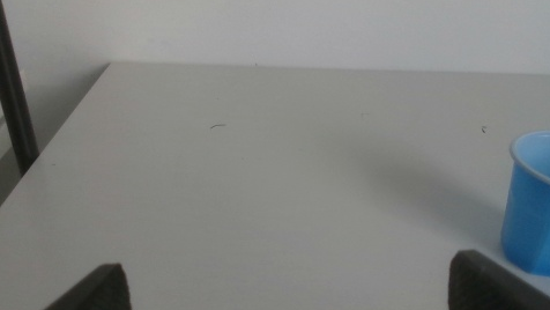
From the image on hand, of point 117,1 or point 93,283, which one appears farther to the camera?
point 117,1

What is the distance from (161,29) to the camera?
0.628 meters

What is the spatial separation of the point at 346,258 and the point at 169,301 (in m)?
0.123

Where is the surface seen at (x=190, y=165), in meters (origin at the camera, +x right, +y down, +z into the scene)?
(-0.074, 0.010, 0.458)

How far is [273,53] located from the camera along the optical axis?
640mm

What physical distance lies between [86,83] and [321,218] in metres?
0.408

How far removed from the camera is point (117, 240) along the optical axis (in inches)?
14.70

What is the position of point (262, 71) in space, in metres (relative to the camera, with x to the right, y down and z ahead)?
(-0.015, -0.103, 0.646)

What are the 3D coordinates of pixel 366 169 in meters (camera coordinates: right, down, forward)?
(0.081, 0.013, 0.461)

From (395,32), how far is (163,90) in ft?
0.918

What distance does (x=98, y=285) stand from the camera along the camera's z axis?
0.103 metres

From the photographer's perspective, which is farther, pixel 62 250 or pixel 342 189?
pixel 342 189

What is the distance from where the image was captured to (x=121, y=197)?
0.417 meters

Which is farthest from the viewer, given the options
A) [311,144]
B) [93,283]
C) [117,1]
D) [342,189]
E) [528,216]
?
[117,1]

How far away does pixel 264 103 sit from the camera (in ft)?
1.862

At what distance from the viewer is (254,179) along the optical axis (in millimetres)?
442

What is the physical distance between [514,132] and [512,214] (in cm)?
20.4

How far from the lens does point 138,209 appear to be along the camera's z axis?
15.85 inches

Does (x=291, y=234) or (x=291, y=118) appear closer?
(x=291, y=234)

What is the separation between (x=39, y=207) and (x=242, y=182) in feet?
0.516

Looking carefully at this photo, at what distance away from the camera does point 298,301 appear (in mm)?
328

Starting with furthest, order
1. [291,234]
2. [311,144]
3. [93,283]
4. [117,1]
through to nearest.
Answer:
[117,1] → [311,144] → [291,234] → [93,283]

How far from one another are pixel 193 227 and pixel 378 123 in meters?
0.238
